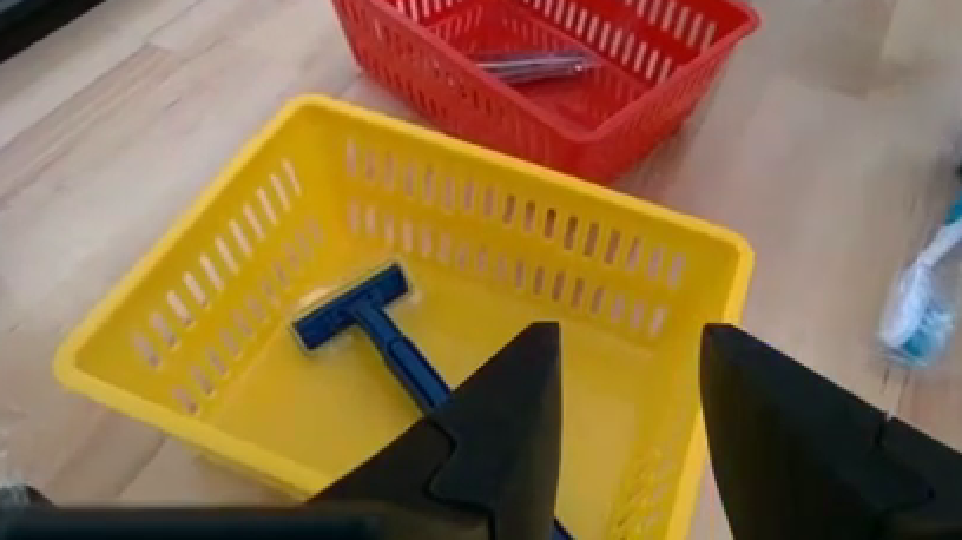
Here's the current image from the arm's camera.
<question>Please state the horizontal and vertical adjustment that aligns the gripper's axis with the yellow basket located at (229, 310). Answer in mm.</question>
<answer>left by 112, down by 45</answer>
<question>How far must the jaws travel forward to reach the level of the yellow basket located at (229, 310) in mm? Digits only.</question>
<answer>112</answer>
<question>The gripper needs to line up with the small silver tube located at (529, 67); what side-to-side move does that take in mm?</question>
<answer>left by 27</answer>
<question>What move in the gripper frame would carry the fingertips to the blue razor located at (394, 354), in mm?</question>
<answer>left by 63, down by 60, forward by 110</answer>
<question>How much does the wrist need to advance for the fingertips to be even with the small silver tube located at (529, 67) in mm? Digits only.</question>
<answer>250</answer>
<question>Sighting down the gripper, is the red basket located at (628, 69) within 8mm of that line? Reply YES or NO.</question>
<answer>NO</answer>
